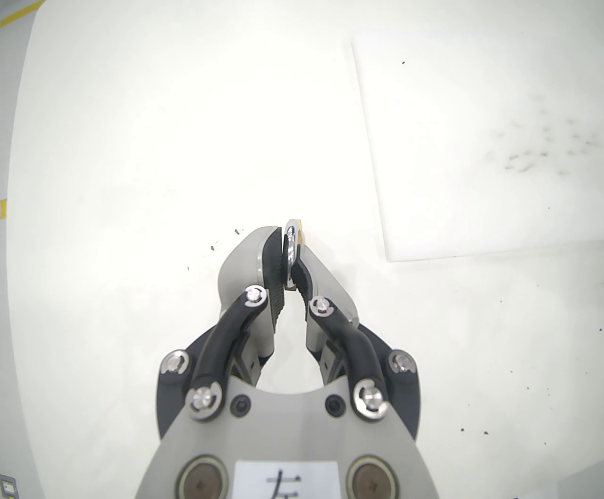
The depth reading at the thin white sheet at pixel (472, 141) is 17.1 centimeters.
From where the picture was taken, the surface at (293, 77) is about 18.3 centimeters away.
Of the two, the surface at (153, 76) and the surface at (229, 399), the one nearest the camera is the surface at (229, 399).
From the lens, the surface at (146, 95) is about 18.9 centimeters away.
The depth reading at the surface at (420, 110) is 17.5 centimeters.
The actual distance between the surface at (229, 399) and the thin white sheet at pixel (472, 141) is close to 23.2 centimeters.
